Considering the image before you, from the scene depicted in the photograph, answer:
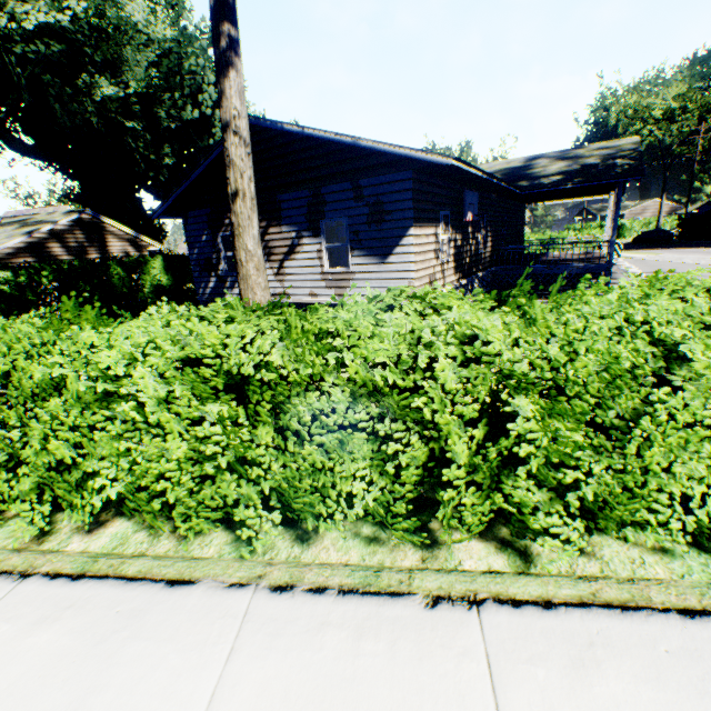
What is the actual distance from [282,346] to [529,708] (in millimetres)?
2877

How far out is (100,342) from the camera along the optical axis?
3.14m

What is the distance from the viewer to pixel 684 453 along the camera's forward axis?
264cm

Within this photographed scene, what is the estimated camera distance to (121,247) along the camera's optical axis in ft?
78.0

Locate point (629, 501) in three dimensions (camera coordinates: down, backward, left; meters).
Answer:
(1.09, -2.64, -2.03)

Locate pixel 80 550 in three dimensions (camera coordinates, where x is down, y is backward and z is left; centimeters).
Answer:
(201, -366, 283)

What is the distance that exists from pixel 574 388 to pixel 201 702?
332 centimetres

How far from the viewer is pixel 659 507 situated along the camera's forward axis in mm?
2707

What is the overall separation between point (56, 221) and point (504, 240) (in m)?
24.3

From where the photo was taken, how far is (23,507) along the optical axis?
11.9 feet

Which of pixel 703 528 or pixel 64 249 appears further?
pixel 64 249

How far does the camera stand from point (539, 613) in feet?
8.58

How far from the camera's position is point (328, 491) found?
3.13m

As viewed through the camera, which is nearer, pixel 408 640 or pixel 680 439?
pixel 408 640

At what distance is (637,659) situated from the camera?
230cm

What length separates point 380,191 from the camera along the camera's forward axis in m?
9.82

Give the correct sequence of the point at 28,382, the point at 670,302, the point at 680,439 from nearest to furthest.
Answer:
1. the point at 680,439
2. the point at 670,302
3. the point at 28,382

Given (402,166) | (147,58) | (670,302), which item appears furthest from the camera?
(147,58)

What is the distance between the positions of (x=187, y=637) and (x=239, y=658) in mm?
474

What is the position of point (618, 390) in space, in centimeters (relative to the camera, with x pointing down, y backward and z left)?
(26, -262, -194)

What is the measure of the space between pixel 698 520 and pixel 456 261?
11.3m

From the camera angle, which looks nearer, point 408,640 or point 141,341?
point 408,640

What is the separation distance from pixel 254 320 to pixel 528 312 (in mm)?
2501
